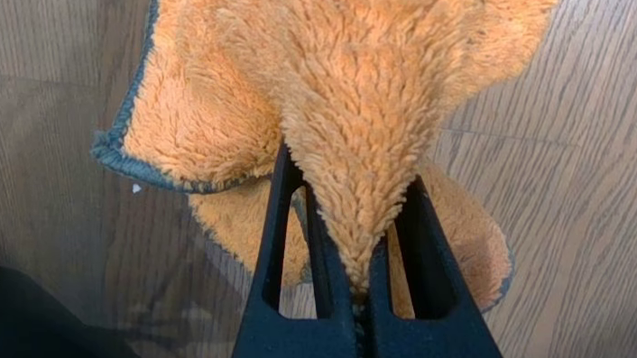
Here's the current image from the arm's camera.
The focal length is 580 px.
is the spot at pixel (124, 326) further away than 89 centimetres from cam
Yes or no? No
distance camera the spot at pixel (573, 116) 45.3 centimetres
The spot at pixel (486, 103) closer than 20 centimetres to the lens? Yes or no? No
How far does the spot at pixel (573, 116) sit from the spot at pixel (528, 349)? 22.0 centimetres
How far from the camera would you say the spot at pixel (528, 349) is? 53.9 centimetres
